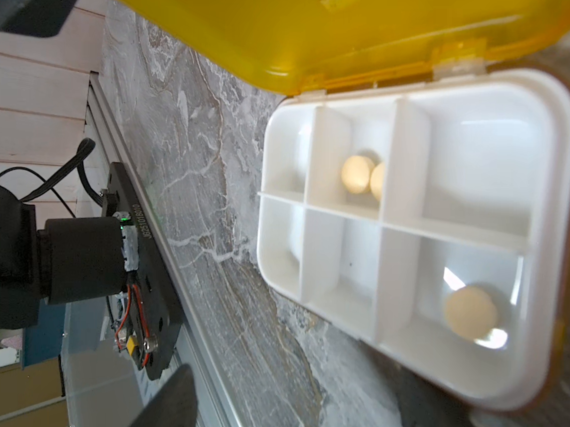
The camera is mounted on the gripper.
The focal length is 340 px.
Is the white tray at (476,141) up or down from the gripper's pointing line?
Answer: up
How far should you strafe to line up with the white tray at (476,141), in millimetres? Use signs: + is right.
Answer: 41
